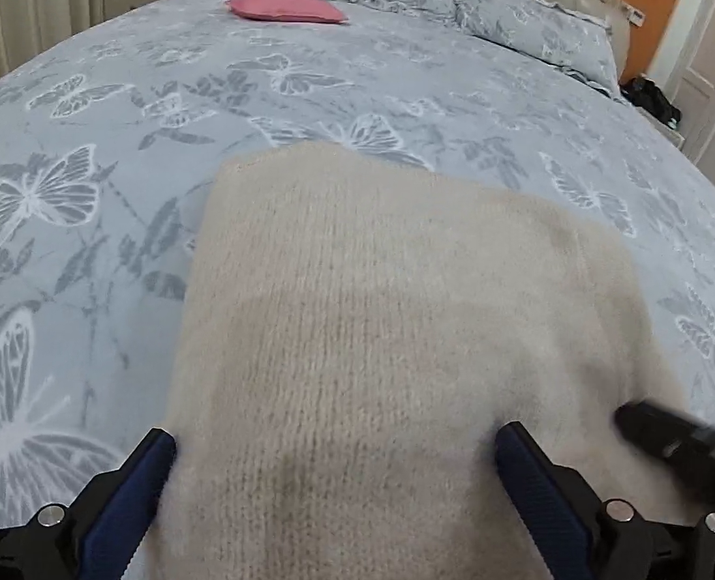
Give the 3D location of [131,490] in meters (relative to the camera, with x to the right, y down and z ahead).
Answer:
(-0.053, 0.047, 0.076)

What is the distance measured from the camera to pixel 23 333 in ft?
0.481

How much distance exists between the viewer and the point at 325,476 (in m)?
0.093

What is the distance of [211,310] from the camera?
0.134 m

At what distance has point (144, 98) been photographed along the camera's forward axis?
32.8 cm

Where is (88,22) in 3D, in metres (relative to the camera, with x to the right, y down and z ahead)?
(-1.072, -1.136, 1.099)

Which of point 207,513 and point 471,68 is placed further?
point 471,68

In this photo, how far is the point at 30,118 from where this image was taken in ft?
0.913

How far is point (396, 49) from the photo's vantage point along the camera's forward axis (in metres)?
0.631

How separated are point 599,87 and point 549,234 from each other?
134.2 cm

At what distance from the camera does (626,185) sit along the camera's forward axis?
46.6 centimetres

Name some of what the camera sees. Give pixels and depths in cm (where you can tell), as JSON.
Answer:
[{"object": "cream knitted garment", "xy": [367, 360]}, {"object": "pink folded cloth", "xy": [286, 8], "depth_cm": 65.0}, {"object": "grey-blue butterfly-print cover", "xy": [74, 204], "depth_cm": 21.1}]

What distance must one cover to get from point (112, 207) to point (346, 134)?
0.675 feet

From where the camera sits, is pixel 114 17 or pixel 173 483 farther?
pixel 114 17

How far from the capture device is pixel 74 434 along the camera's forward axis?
0.127 m

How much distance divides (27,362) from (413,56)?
70.7 cm

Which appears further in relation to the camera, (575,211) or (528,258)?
(575,211)

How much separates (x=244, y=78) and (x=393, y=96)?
171mm
